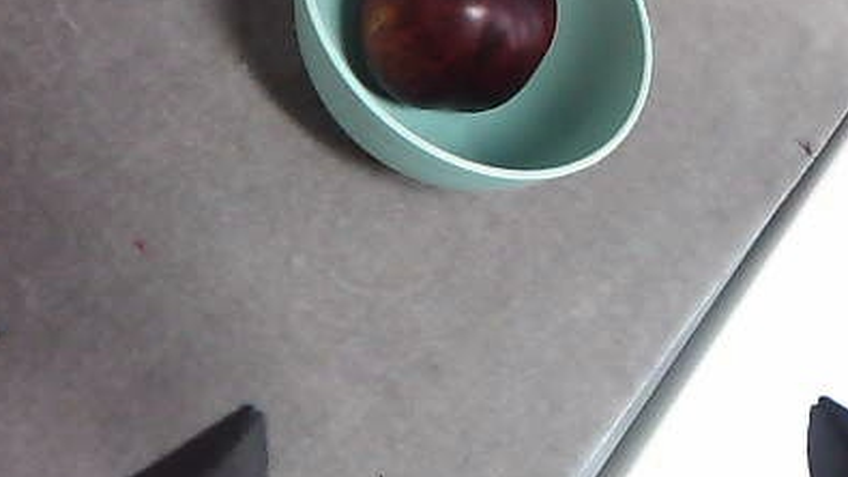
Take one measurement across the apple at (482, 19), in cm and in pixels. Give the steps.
Real size ~ 6.0 cm
Edges: (364, 8), (554, 26)
Size in the image = sqrt((554 - 364)**2 + (26 - 8)**2) = 191 px
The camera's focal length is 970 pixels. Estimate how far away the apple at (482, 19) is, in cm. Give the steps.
Distance from the camera = focal length * real size / size in the image = 970 * 6.0 / 191 = 30.5 cm
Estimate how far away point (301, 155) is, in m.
0.315
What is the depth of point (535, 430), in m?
0.320
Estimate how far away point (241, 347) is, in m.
0.284
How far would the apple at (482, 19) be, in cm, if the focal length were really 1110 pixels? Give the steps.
Distance from the camera = focal length * real size / size in the image = 1110 * 6.0 / 191 = 34.9 cm
